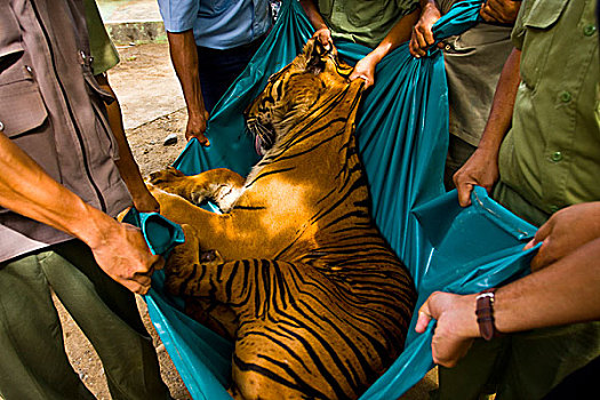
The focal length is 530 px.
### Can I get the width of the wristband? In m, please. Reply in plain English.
The width across the wristband works out to 0.020 m.

